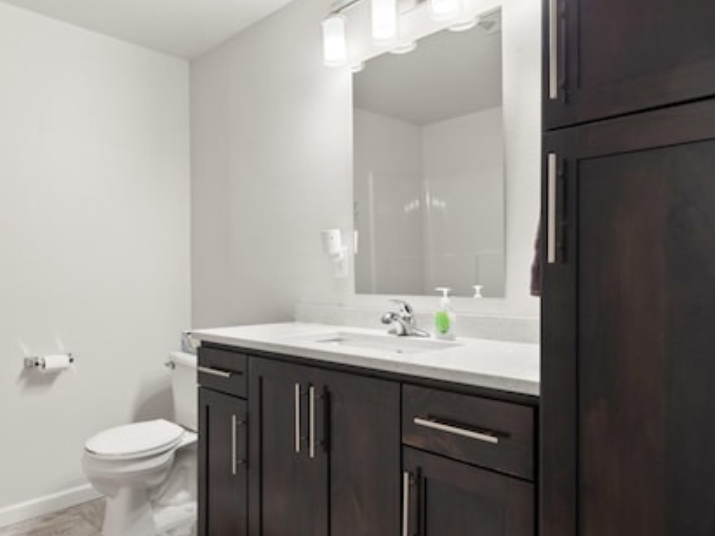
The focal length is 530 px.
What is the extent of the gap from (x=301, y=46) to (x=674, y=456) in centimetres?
223

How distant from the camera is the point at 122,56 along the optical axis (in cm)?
283

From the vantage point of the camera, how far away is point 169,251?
307 centimetres

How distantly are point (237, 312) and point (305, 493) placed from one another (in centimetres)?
140

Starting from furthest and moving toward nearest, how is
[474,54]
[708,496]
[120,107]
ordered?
1. [120,107]
2. [474,54]
3. [708,496]

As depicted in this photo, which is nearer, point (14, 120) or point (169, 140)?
point (14, 120)

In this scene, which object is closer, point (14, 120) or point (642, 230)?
point (642, 230)

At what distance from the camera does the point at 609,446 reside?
3.40 ft

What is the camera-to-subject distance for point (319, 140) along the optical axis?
8.06ft

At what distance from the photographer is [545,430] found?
44.2 inches

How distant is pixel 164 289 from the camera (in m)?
3.04

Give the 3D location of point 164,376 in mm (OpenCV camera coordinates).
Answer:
(-1166, 653, 3038)

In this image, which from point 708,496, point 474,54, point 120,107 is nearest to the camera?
point 708,496

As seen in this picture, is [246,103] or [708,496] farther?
[246,103]

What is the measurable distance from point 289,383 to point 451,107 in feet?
3.87

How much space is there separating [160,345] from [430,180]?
1.89 m

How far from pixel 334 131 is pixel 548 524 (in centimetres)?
178

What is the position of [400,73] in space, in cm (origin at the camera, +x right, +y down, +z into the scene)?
(17, -79, 219)

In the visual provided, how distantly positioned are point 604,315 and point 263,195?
1972 millimetres

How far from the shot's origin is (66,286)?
260 centimetres

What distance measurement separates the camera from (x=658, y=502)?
986 mm

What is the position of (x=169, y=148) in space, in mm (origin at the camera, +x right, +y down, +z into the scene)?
(-1148, -725, 3070)

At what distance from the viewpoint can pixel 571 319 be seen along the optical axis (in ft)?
3.56
